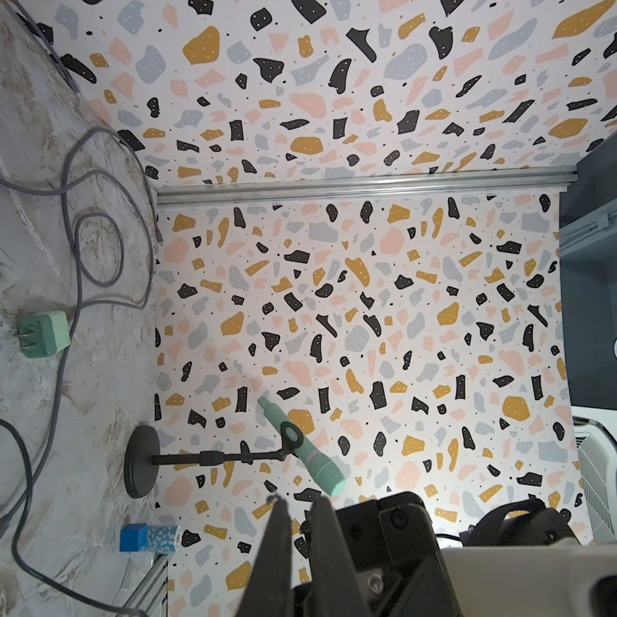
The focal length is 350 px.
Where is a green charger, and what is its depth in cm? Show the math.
Location: (41, 328)
Edges: (40, 313), (46, 356)
Span in the image = sqrt((46 - 40)^2 + (356 - 313)^2) = 43 px
Physical span: about 4.3 cm
Depth = focal length * physical span / span in the image = 350 * 4.3 / 43 = 35.0 cm
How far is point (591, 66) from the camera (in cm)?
53.0
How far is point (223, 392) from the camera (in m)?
0.77
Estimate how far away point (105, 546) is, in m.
0.51
